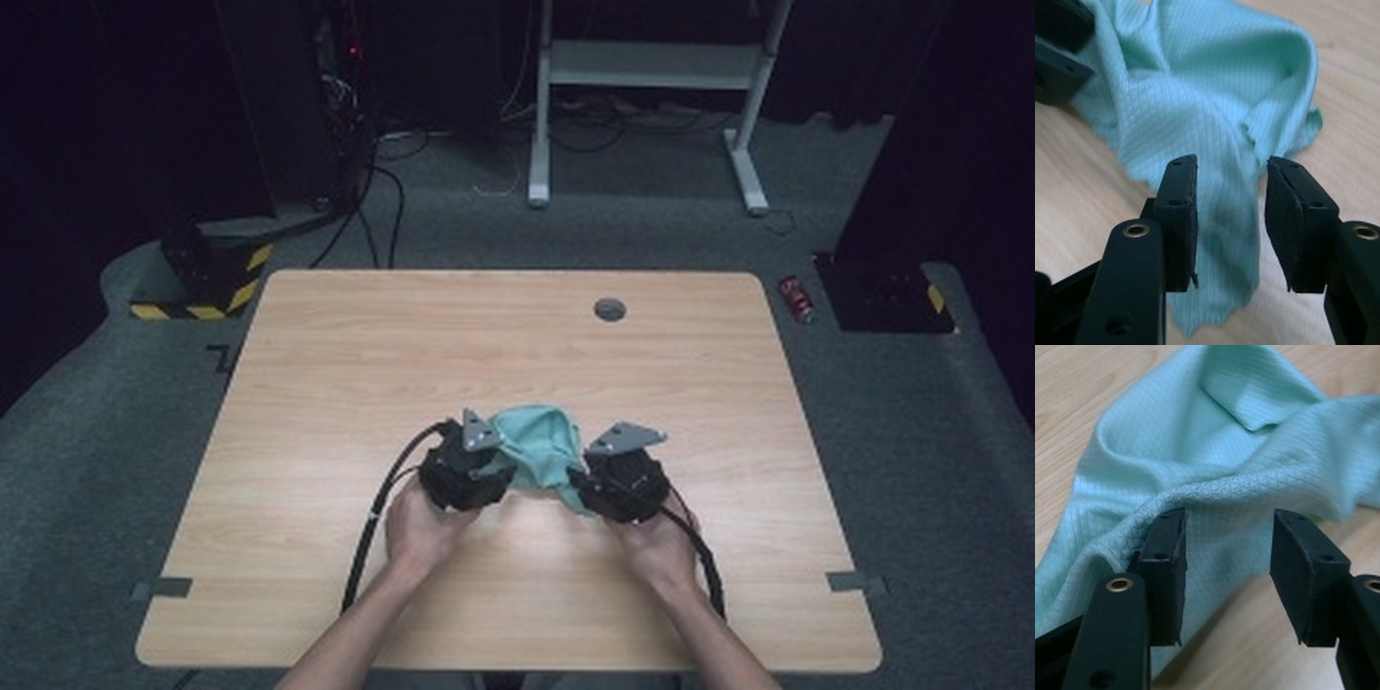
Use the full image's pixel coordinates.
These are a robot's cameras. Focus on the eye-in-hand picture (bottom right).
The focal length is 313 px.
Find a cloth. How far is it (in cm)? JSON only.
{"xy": [1239, 437], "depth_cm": 16.9}
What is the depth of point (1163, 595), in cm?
7.3
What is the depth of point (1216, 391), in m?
0.17
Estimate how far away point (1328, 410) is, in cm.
11.3
